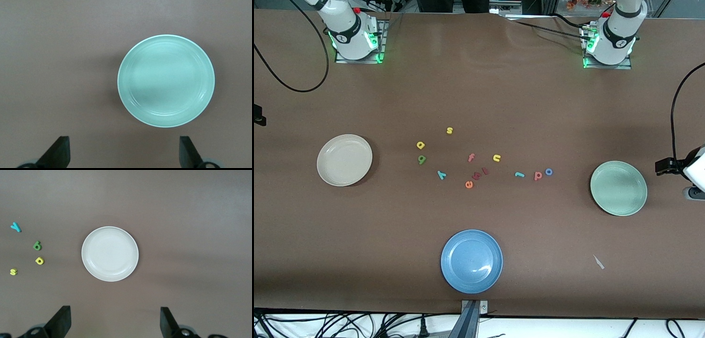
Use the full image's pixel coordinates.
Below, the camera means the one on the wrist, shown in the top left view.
**Report the horizontal and vertical correction that brings the gripper in line with the green plate located at x=166, y=80. Roughly is fine.**
7 centimetres right, 2 centimetres up

**how far do the fingers have to go forward to get to the green plate located at x=166, y=80
Roughly is fine.**
24 centimetres

